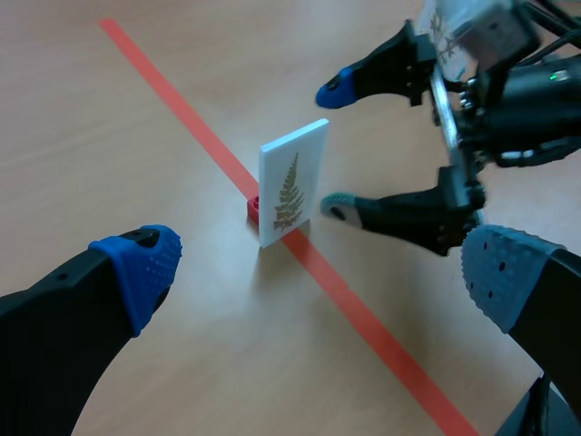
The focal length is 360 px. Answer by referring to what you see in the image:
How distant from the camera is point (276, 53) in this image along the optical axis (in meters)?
0.42

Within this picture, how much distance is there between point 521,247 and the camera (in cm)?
8.6

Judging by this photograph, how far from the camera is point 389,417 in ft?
0.82

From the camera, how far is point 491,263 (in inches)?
3.83

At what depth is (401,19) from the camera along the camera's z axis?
488 millimetres

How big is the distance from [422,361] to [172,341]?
189 mm

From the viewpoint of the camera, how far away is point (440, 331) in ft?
0.94

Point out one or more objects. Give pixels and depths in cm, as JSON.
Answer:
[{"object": "card", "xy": [292, 182], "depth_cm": 25.0}]

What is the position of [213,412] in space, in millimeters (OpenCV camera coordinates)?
(-54, 128, 240)

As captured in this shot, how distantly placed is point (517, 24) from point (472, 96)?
0.182ft

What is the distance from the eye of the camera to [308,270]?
0.30 metres

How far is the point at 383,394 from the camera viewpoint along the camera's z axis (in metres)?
0.26

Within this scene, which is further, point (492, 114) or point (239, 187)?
point (239, 187)

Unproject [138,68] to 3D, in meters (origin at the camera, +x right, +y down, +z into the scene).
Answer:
(-0.170, -0.172, 0.388)

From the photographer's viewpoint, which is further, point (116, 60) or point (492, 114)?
point (116, 60)

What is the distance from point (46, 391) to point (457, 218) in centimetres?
19.0

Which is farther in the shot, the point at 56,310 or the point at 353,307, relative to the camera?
the point at 353,307

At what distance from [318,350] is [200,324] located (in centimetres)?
9.1
